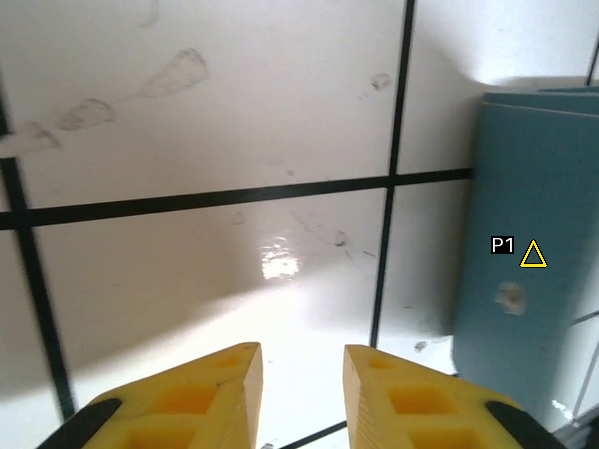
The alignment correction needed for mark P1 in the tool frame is 7.2 centimeters to the right and 1.4 centimeters up.
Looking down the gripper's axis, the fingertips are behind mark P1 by 3.1 centimeters.
